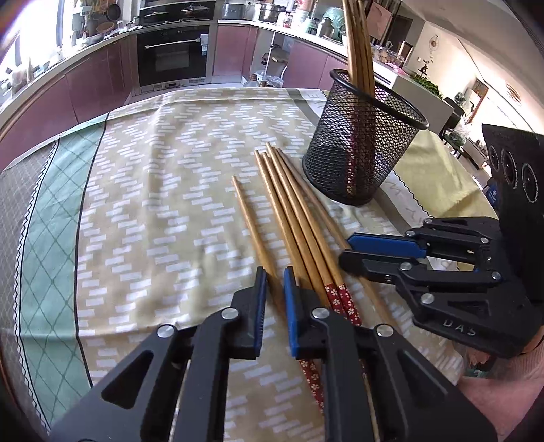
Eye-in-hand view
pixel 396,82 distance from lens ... 508mm
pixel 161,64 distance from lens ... 1475mm
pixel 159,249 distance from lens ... 124mm
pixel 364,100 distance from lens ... 109mm
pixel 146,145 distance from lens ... 174mm
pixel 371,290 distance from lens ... 135mm
